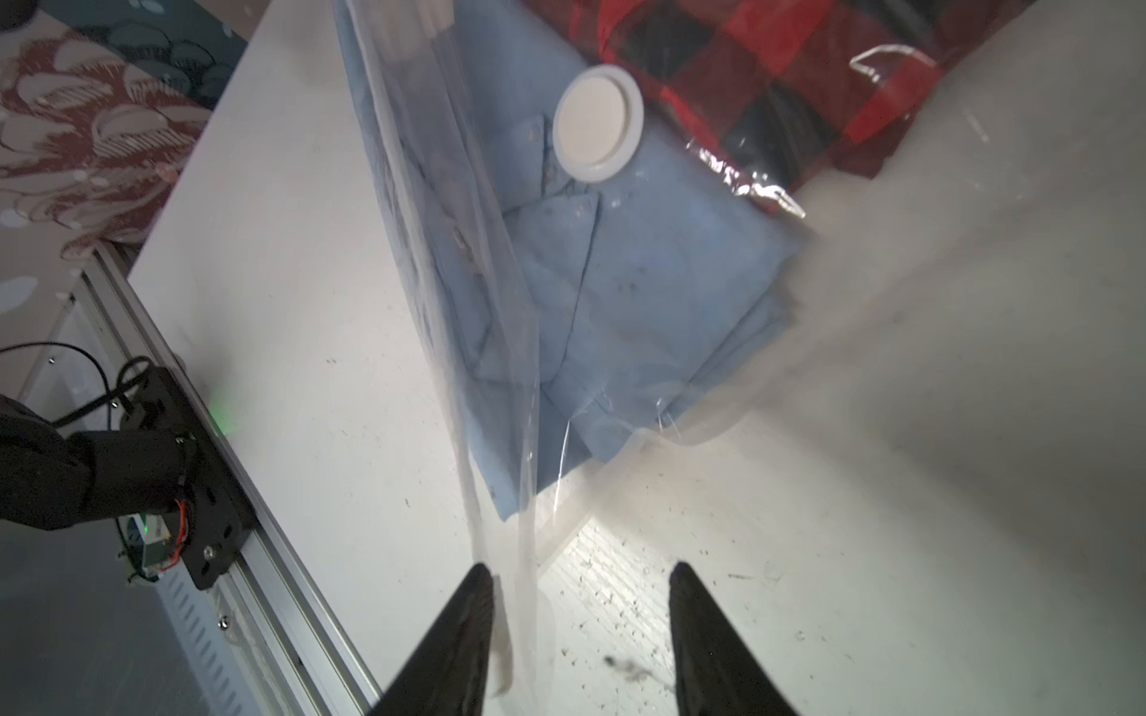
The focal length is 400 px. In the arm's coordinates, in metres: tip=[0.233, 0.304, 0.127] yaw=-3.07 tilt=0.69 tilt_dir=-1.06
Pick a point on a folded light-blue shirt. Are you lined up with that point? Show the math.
Folded light-blue shirt: pixel (650, 278)
Going straight down, the gripper lands at: (651, 497)
Gap right in the picture ≈ 0.008 m
Gap up in the picture ≈ 0.097 m
Picture right, in the arm's axes = (cos(yaw), sin(yaw)) = (cos(-3.07), sin(-3.07)) = (-0.997, -0.072)
Picture up, in the arm's axes = (-sin(yaw), cos(yaw)) = (0.072, -0.997)
Move = gap right · picture right + gap up · picture up = 0.008 · (-0.997, -0.072) + 0.097 · (0.072, -0.997) = (-0.001, -0.097) m
New position = tip + move = (0.233, 0.304) + (-0.001, -0.097) = (0.232, 0.207) m
Distance to move = √((-0.001)² + (-0.097)²) = 0.097 m
Lined up (within 0.02 m)? 0.097 ≥ 0.02, so no
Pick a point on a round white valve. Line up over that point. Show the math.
Round white valve: pixel (599, 125)
Going straight down, the gripper lands at: (651, 497)
Gap right in the picture ≈ -0.011 m
Gap up in the picture ≈ 0.159 m
Picture right, in the arm's axes = (cos(yaw), sin(yaw)) = (cos(-3.07), sin(-3.07)) = (-0.997, -0.072)
Picture up, in the arm's axes = (-sin(yaw), cos(yaw)) = (0.072, -0.997)
Move = gap right · picture right + gap up · picture up = -0.011 · (-0.997, -0.072) + 0.159 · (0.072, -0.997) = (0.022, -0.158) m
New position = tip + move = (0.233, 0.304) + (0.022, -0.158) = (0.255, 0.146) m
Distance to move = √(0.022² + (-0.158)²) = 0.160 m
Lined up already (within 0.02 m)? 0.160 ≥ 0.02, so no
